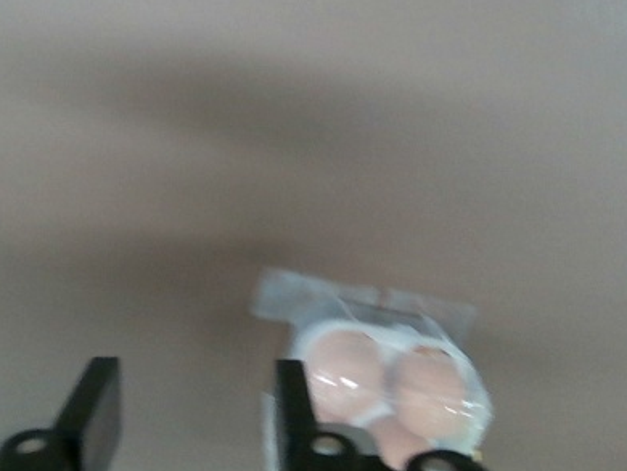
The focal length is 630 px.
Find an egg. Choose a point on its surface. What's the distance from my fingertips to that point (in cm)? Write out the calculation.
Where the fingertips would meet: at (195, 393), depth ≈ 16.4 cm
Egg: at (343, 359), depth ≈ 33.1 cm
Ahead = object depth - fingertip depth = 33.1 - 16.4 = 16.7 cm
Right of the fingertips ≈ 6.8 cm
Down from the fingertips ≈ 4.5 cm
Straight-line distance = sqrt(ahead^2 + right^2 + down^2) = sqrt(16.7^2 + 6.8^2 + 4.5^2) = 18.6 cm
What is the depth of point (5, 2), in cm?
30.2
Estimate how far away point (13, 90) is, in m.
0.31
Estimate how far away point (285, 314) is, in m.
0.36
